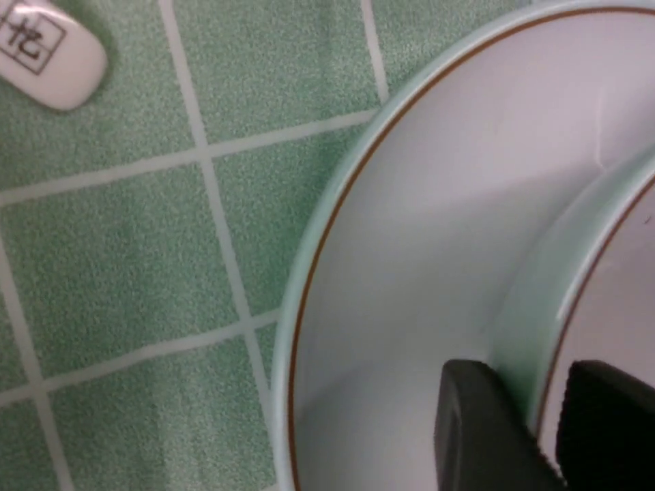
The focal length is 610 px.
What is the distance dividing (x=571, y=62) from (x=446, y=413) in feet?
0.283

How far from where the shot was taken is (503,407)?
0.326ft

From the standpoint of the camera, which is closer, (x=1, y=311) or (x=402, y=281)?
(x=1, y=311)

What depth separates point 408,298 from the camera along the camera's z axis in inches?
5.61

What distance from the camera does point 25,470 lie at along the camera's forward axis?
12.0 cm

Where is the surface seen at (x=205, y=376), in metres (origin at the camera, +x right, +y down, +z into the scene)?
(-0.026, 0.028, 0.130)

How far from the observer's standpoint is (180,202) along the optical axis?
0.411 feet

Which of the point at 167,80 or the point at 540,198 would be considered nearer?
the point at 167,80

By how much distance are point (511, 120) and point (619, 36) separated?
0.104ft

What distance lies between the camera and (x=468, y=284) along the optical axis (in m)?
0.149

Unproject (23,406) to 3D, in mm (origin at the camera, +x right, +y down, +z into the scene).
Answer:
(-60, 32, 119)

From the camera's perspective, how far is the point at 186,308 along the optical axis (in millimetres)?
128

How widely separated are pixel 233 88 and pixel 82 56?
1.17 inches

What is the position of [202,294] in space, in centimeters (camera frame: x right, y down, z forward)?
(-2.6, 1.0, 12.9)

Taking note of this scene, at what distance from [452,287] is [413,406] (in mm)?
29

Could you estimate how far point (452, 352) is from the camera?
14.8cm

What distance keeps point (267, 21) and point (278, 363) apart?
72mm

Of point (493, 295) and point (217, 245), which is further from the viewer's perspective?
point (493, 295)

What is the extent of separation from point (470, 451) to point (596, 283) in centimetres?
7.8

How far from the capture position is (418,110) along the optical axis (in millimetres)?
136

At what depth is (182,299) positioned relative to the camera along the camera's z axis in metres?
0.127
